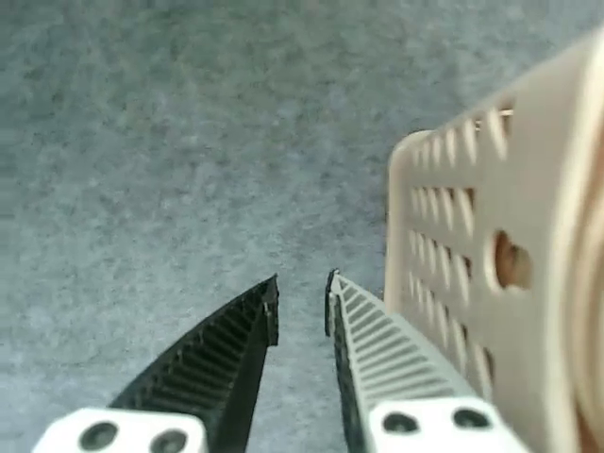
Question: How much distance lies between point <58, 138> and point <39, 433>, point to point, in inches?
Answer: About 6.1 in, straight-line.

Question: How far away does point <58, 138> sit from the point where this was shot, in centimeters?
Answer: It's about 21.6 cm away.

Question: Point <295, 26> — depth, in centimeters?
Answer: Somewhere near 20.5 cm.

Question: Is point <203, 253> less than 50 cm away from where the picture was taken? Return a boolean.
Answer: true

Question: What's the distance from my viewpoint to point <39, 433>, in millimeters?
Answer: 226 mm.

